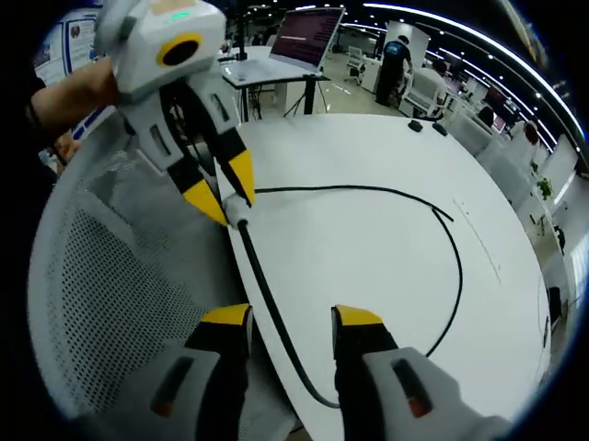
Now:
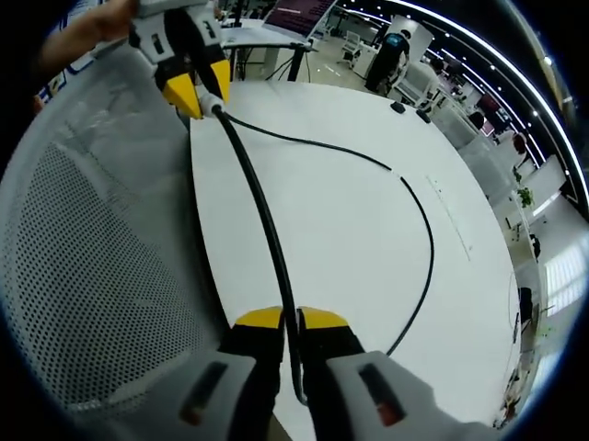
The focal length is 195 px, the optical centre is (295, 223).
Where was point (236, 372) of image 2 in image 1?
on the gripper
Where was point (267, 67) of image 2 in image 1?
[278, 95]
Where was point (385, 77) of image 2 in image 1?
[393, 89]
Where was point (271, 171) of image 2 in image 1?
[306, 224]
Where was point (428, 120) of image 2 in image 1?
[445, 133]
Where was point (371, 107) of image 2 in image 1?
[390, 130]
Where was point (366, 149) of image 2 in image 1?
[394, 182]
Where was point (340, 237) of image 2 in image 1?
[378, 285]
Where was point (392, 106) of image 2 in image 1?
[409, 125]
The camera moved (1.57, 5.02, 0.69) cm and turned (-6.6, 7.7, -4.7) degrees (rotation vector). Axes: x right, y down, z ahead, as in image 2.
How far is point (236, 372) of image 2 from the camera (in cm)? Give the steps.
In image 1: it moves with the camera, so can't triangulate
Estimated depth ~ 4.6 cm
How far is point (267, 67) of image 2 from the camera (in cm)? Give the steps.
In image 1: (278, 95)
Lens distortion: too large to triangulate
Estimated depth ~ 162.5 cm
